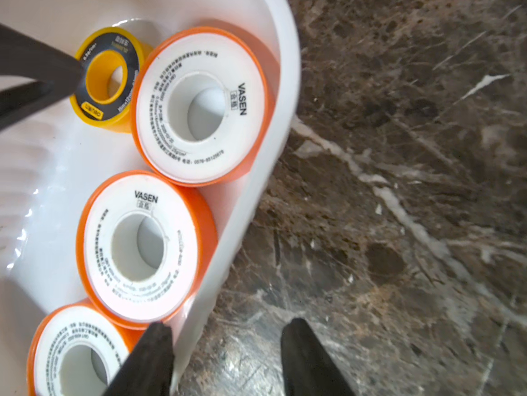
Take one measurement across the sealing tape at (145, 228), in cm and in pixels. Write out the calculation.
True size ≈ 7.2 cm
Edge pixels: (111, 320), (168, 182)
Size in the image = √((168 - 111)² + (320 - 182)²) = 149 px
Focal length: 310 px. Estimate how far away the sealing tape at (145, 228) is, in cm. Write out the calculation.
Distance from the camera = focal length × true size / size in the image = 310 × 7.2 / 149 = 15.0 cm
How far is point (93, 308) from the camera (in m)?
0.159
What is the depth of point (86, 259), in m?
0.162
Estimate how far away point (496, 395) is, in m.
0.123
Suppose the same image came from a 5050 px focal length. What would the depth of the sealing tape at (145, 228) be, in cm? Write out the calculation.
Distance from the camera = focal length × true size / size in the image = 5050 × 7.2 / 149 = 244.0 cm
